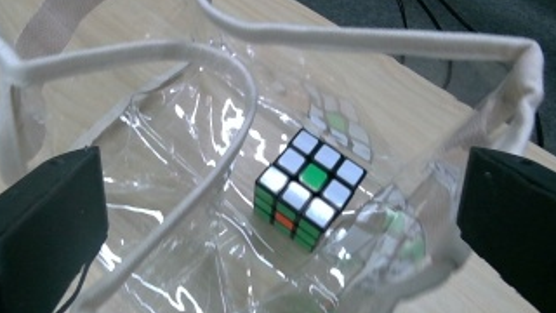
[INFO] required jaw opening for the puzzle cube at (311,179): 6cm.
[INFO] the puzzle cube at (311,179) z-depth: 26cm.
[INFO] estimated depth of the bag: 36cm.
